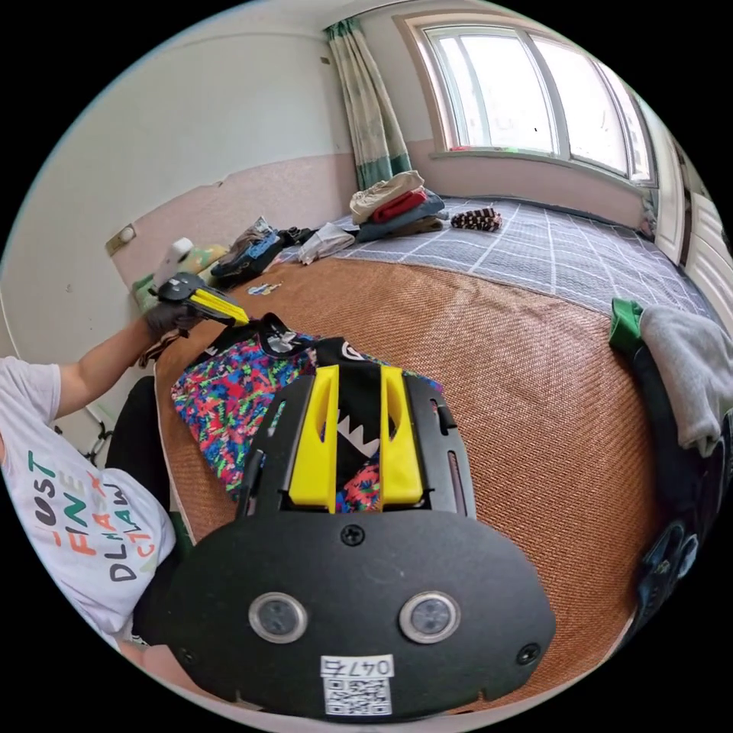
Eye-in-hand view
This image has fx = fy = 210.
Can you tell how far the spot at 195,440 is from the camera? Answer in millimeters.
about 329 mm
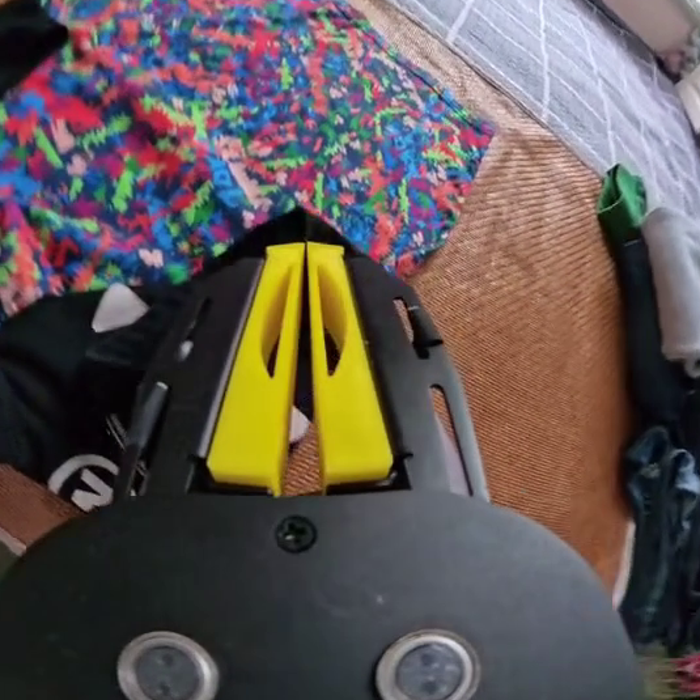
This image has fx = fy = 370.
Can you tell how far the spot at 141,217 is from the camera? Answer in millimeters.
about 256 mm
